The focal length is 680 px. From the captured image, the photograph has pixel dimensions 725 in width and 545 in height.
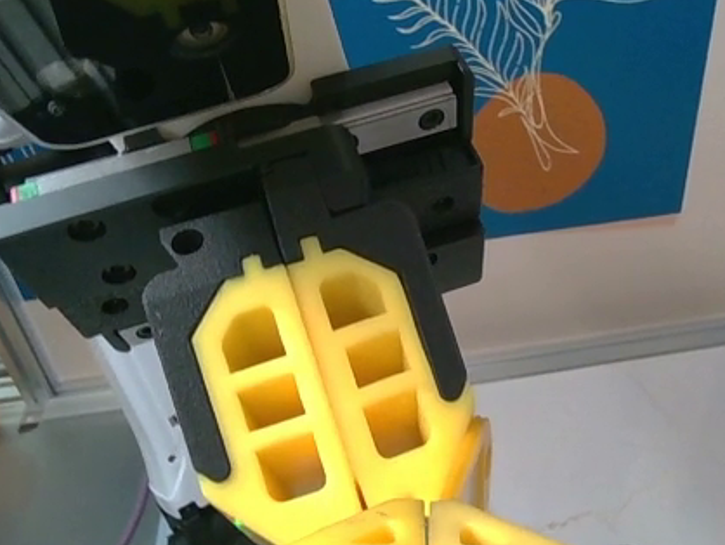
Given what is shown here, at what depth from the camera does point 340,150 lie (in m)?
0.137

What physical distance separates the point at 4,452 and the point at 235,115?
0.756 meters

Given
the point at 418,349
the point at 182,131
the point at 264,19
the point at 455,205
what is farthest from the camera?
the point at 455,205

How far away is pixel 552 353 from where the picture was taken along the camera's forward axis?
852 mm

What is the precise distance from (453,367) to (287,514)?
0.126 ft

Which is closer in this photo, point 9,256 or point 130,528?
point 9,256

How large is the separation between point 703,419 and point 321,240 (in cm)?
69.4

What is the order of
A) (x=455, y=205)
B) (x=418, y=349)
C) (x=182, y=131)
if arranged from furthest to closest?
(x=455, y=205)
(x=182, y=131)
(x=418, y=349)

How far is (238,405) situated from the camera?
0.393 feet

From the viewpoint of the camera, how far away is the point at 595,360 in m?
0.833

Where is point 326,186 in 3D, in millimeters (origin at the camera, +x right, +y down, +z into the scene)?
(-7, -16, 133)

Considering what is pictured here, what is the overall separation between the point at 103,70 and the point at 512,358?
79.7cm

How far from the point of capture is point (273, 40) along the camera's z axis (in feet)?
0.356

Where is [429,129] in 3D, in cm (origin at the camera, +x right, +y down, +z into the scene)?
(1.6, -3.3, 15.7)

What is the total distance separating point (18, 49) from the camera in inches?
3.58

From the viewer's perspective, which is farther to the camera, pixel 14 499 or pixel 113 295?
pixel 14 499

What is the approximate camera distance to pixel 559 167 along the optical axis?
2.463 feet

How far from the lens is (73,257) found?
0.140 meters

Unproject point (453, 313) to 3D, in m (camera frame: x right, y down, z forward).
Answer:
(0.115, 0.051, 0.851)

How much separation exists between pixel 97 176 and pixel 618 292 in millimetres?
819

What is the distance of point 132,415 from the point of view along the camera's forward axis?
48.2 cm

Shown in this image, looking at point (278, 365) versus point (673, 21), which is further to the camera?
point (673, 21)

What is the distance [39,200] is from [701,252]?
860 mm
